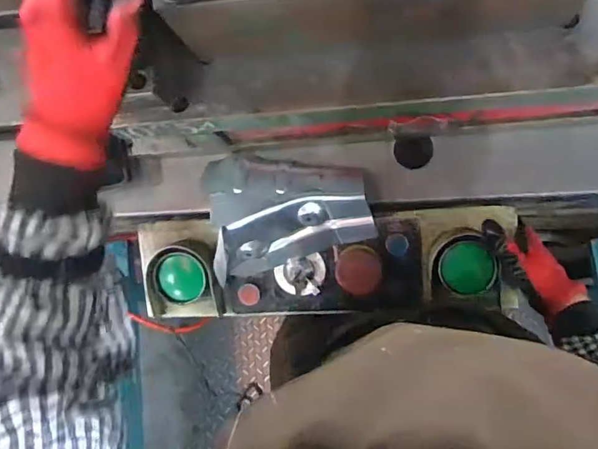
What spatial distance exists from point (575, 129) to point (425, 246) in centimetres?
22.8

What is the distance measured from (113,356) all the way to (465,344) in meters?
0.260

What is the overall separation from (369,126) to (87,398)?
39.8cm

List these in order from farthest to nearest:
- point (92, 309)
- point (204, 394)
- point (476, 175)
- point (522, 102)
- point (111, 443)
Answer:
point (204, 394) > point (476, 175) > point (522, 102) > point (92, 309) > point (111, 443)

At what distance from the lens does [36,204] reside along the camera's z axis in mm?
357

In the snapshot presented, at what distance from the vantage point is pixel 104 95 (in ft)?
1.087

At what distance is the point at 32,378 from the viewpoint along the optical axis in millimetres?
335

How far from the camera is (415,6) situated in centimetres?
43.4

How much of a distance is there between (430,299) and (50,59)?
18.87 inches

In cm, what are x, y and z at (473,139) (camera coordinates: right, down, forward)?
(21.8, -10.6, 59.4)

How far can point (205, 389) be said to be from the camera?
4.577 feet

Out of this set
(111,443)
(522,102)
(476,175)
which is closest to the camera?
(111,443)

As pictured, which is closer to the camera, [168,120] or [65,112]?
[65,112]

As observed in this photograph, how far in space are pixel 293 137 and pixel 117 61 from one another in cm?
30.1

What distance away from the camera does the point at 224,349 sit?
139.1 cm

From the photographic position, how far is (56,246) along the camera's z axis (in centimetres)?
33.7

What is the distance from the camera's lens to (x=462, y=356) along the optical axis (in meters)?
0.310

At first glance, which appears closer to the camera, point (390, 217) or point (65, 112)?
point (65, 112)

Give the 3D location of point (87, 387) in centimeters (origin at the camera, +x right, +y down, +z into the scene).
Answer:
(-14.7, 11.4, 35.2)

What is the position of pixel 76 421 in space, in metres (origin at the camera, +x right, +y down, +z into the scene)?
(-0.141, 0.126, 0.323)

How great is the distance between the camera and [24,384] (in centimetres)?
33.1

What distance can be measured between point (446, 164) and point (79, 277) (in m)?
0.440
